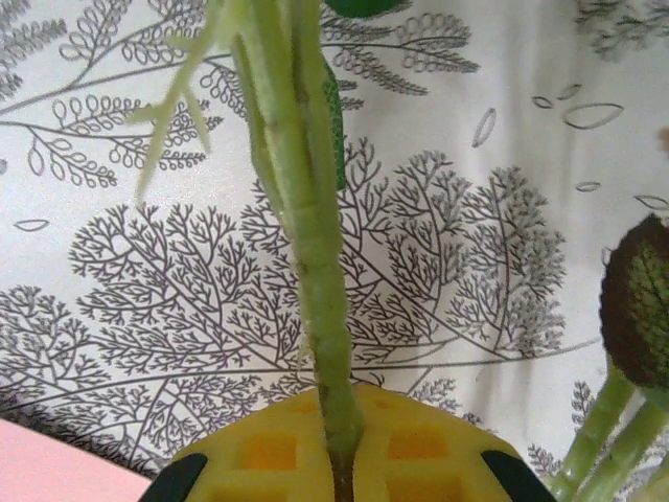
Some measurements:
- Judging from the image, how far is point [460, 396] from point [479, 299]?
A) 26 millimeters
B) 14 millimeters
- A) 26 millimeters
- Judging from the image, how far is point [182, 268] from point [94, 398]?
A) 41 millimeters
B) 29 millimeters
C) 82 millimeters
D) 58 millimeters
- A) 41 millimeters
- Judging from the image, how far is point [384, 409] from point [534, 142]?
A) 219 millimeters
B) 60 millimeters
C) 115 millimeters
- B) 60 millimeters
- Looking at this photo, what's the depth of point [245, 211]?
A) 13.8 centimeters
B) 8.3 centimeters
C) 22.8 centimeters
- B) 8.3 centimeters
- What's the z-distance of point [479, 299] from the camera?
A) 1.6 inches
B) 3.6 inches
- B) 3.6 inches
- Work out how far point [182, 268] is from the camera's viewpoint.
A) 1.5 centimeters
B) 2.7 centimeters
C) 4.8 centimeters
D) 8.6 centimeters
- D) 8.6 centimeters
